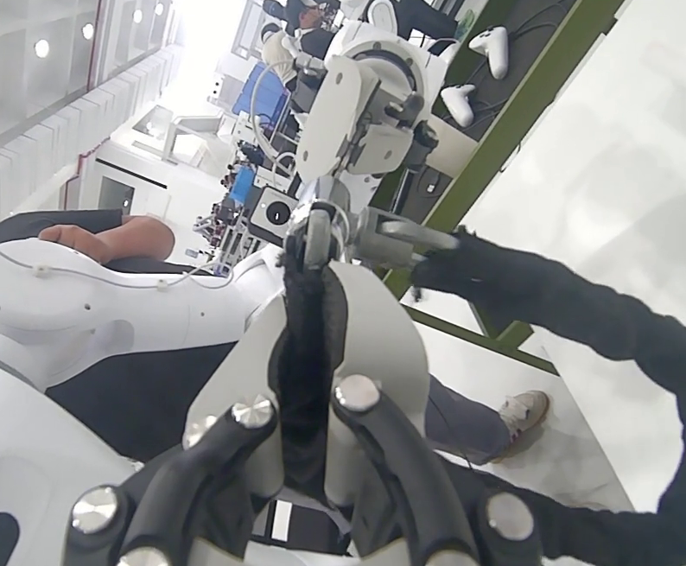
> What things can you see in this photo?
There are robot arms and grippers, a fuzzy black rope-like item, white handheld controllers, a green-framed table, and several people in a bright room.
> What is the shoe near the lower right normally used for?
It is worn on a foot to protect it and make walking comfortable.
> Are the camera and point (x=12, y=85) more than 2 m apart? (yes/no)
Yes.
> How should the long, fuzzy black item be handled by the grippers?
Hold it firmly between the jaws and move slowly, since it is soft and bends easily, so it could snag or slip.
